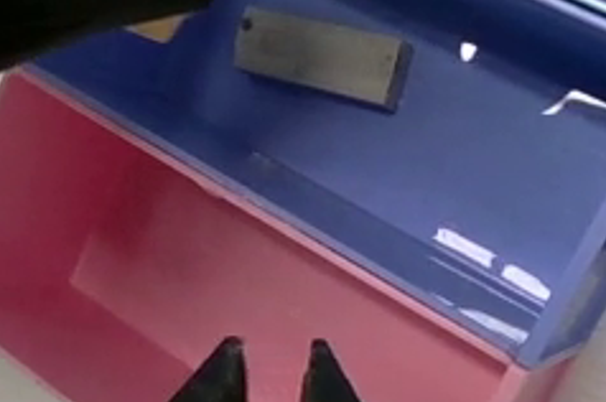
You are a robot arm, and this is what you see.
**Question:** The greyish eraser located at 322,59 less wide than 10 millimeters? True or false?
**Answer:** False

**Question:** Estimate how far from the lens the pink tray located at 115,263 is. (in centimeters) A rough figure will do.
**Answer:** 34 centimeters.

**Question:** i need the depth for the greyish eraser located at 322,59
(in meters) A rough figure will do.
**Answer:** 0.30 meters, roughly.

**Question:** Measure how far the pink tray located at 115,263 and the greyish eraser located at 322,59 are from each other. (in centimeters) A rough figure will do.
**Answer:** The distance is about 10 centimeters.

